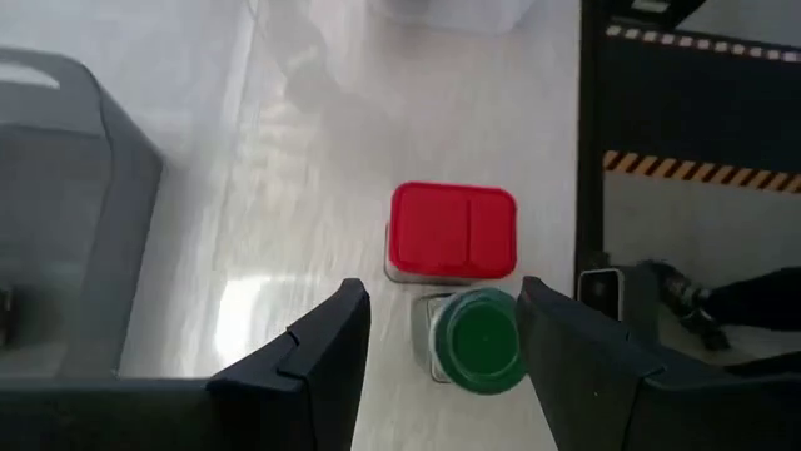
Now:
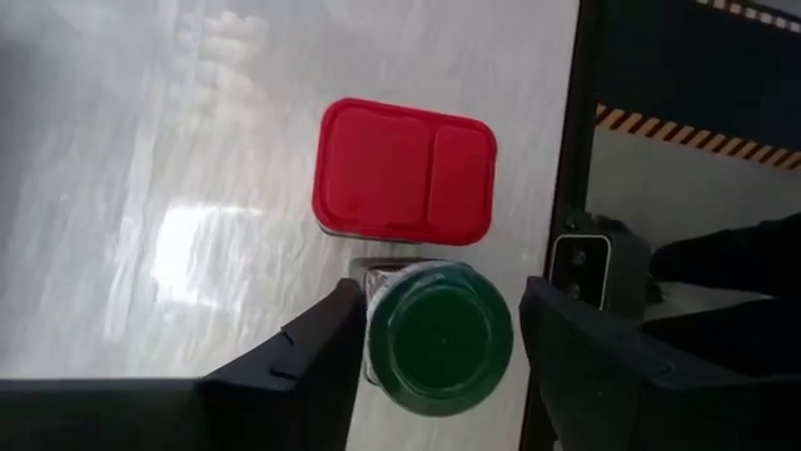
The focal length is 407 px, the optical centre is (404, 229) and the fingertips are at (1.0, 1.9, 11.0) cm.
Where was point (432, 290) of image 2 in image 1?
[473, 305]
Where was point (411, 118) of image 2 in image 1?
[455, 191]
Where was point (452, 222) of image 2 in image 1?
[488, 261]
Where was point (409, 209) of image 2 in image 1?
[457, 254]
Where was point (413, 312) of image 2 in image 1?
[461, 322]
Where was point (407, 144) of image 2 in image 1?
[452, 209]
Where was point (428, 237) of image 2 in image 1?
[472, 273]
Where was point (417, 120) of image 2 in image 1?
[459, 192]
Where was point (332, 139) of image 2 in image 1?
[401, 210]
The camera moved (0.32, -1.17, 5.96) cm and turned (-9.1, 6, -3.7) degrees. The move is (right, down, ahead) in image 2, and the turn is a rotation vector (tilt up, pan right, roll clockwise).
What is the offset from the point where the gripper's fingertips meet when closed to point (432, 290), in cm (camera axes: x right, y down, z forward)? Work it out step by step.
In image 1: (473, 305)
Lens distortion: small
With the camera's turn undone = (473, 305) rotated by (9.1, -6, 3.7) degrees = (426, 242)
Disparity in y = 242 − 290 = -48 px
Pixels from centre = 242 − 229 = 13 px
Depth = (focal length × move down − pixels from centre × move ahead) ÷ disparity = (407 × (-1.17) − 13 × 5.96) ÷ (-48) = (-476.19 − 77.48) ÷ (-48) = -553.67 ÷ (-48) = 11.5 cm
Right of the camera = (x − centre x) × depth ÷ focal length = (432 − 404) × 11.5 ÷ 407 = 0.8 cm
Down from the camera = (y − centre y) × depth ÷ focal length = (290 − 229) × 11.5 ÷ 407 = 1.7 cm
From the fingertips = (right, down, depth) − fingertips = (0.8, 1.7, 11.5) − (1.0, 1.9, 11.0) = (-0.2, -0.2, 0.5) cm
If I closed now, would that point be between the fingertips? maybe
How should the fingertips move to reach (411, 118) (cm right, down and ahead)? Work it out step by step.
In image 1: (455, 191)
Lens distortion: small
With the camera's turn undone = (455, 191) rotated by (9.1, -6, 3.7) degrees = (417, 127)
Disparity in y = 127 − 118 = 9 px, too small to triangulate
Estimated depth ≈ 13.9 cm
Right of the camera = (x − centre x) × depth ÷ focal length = (411 − 404) × 13.9 ÷ 407 = 0.2 cm
Down from the camera = (y − centre y) × depth ÷ focal length = (118 − 229) × 13.9 ÷ 407 = -3.8 cm
From the fingertips = (right, down, depth) − fingertips = (0.2, -3.8, 13.9) − (1.0, 1.9, 11.0) = (-0.8, -5.7, 2.9) cm
If I closed now, would that point be between the fingertips? no
